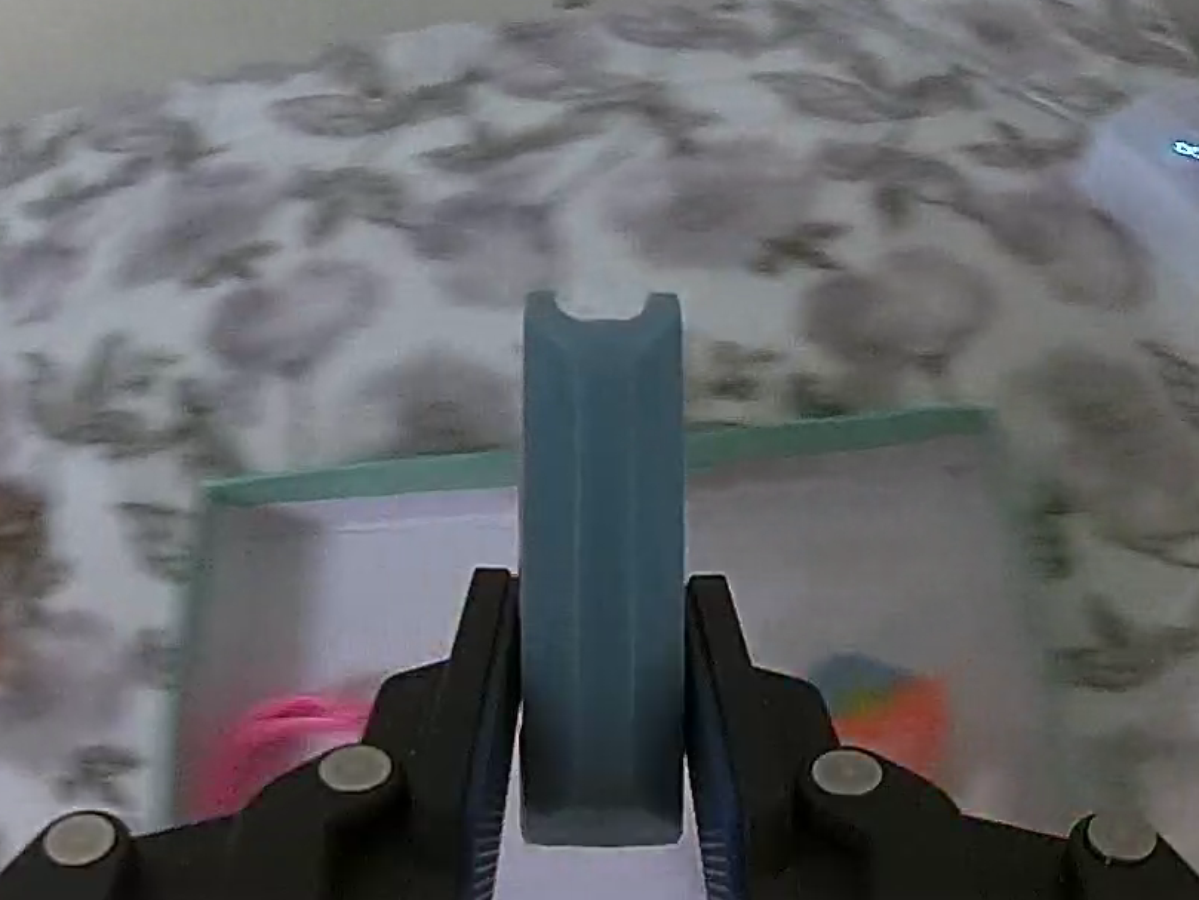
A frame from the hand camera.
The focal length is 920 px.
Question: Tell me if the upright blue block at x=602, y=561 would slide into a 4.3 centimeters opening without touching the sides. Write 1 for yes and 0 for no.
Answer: 1

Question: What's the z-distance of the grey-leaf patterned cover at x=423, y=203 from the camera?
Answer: 34.4 centimeters

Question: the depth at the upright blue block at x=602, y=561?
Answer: 9.8 centimeters

